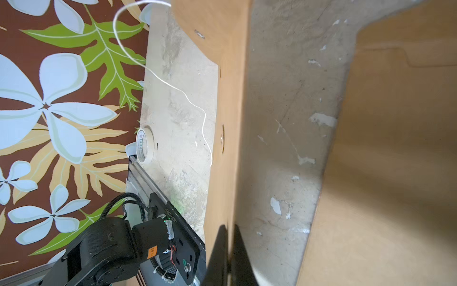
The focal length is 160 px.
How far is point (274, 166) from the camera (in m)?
0.18
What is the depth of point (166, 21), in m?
0.37
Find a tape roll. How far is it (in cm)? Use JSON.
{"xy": [145, 144], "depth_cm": 45.0}
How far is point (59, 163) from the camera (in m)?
0.42
